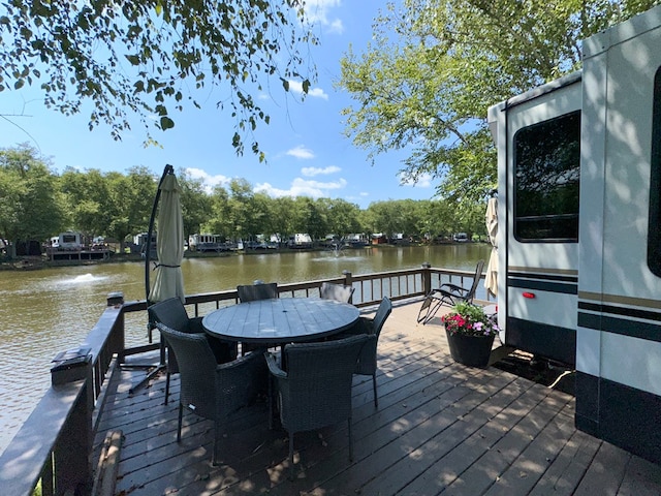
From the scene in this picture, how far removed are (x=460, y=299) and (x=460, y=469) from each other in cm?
292

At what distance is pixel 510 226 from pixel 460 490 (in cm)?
189

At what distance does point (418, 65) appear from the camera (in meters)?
7.00

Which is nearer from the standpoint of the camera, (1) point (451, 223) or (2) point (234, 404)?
(2) point (234, 404)

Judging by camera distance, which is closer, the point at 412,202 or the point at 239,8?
the point at 239,8

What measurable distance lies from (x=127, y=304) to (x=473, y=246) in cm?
4383

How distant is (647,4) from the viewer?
408 centimetres

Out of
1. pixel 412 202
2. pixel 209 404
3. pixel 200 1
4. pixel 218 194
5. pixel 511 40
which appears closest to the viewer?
pixel 209 404

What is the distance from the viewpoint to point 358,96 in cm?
795

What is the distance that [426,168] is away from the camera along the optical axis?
7836mm

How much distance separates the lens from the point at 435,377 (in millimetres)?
2861

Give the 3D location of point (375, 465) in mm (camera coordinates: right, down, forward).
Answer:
(258, 1249, 1773)

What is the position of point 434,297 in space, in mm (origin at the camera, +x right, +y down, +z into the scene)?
(1590, 751, 4727)

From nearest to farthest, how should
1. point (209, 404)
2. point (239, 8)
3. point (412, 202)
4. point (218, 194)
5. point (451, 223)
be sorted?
point (209, 404) → point (239, 8) → point (451, 223) → point (218, 194) → point (412, 202)

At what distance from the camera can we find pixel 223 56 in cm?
271

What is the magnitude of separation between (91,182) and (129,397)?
112ft

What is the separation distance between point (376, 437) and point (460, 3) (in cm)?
642

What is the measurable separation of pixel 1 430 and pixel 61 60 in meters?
4.38

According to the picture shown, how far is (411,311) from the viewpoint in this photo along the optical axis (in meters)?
5.11

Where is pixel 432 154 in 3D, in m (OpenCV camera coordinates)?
(2.51, -2.30, 7.60)

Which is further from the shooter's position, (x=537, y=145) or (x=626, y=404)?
(x=537, y=145)

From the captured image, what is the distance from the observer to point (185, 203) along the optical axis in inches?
1293

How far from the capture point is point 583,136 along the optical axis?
5.43ft
